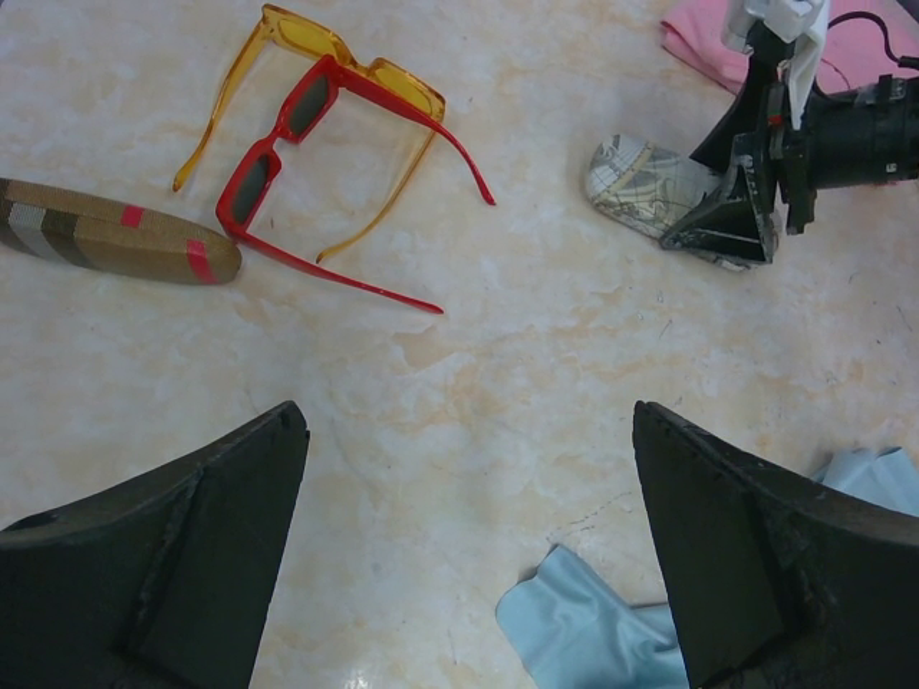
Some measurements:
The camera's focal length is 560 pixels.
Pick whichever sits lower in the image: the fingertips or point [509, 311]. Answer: the fingertips
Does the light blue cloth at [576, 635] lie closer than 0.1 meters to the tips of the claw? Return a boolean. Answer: false
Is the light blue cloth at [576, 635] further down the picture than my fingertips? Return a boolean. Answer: true
